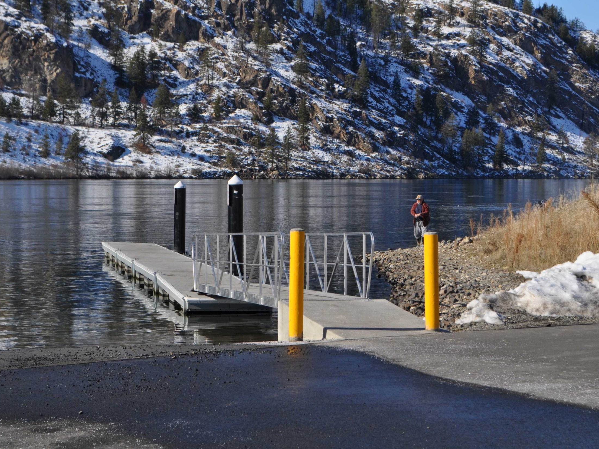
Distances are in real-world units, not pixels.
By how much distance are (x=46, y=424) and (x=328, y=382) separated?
239 cm

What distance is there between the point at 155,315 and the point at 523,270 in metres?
8.06

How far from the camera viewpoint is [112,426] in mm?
4982

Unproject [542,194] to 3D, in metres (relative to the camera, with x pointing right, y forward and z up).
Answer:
(25.19, 71.63, 3.08)

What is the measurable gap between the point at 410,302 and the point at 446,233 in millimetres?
17032

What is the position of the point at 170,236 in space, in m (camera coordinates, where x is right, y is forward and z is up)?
(-5.54, 29.46, -0.52)

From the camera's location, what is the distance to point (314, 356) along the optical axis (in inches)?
281

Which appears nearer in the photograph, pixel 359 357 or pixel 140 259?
pixel 359 357

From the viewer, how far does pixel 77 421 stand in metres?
5.11

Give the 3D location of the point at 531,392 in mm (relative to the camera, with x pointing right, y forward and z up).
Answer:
(1962, 5834, -1426)

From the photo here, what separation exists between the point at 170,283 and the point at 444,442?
1118 centimetres

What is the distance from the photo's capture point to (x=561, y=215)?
55.3 feet

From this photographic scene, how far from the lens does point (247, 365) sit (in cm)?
685

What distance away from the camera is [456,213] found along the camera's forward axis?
44457 millimetres

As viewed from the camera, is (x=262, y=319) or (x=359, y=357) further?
(x=262, y=319)

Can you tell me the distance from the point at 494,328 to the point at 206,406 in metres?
4.70

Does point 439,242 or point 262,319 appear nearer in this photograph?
point 262,319

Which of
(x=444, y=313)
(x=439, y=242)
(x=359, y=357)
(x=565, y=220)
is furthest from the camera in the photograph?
(x=439, y=242)

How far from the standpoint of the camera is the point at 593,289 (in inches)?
407

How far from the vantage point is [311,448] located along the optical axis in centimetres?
456

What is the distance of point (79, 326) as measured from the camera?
42.4 ft

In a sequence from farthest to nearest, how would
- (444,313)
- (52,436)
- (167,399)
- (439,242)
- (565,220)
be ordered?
(439,242) → (565,220) → (444,313) → (167,399) → (52,436)

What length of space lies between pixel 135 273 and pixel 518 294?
37.2ft
